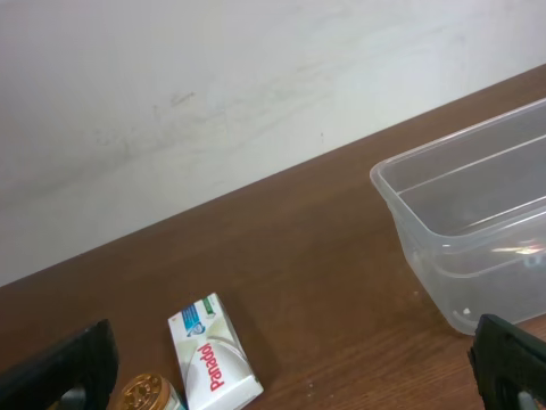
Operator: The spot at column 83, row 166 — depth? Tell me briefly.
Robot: Roughly 60.4 cm.
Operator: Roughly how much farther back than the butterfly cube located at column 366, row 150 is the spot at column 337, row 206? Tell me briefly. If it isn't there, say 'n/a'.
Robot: n/a
